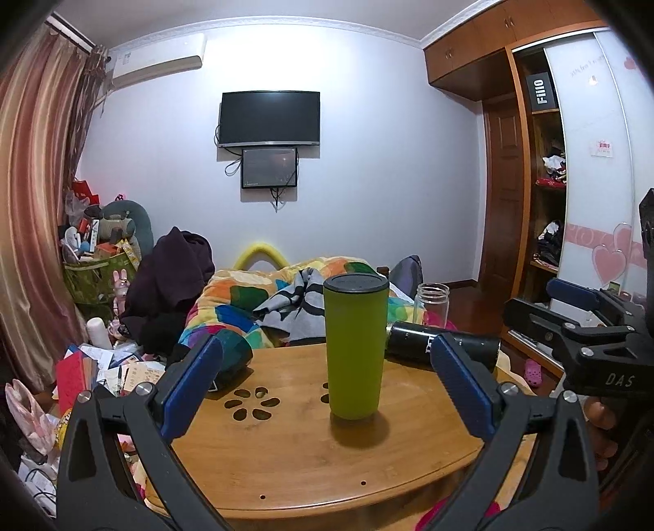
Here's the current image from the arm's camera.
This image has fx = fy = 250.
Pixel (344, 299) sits 0.7 ft from the camera.
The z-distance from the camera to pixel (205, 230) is 5.6 ft.
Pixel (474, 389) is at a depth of 0.2 ft.
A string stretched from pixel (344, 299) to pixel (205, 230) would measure 5.8 ft.
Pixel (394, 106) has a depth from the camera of 5.9 ft.
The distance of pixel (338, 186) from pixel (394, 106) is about 3.0 ft.
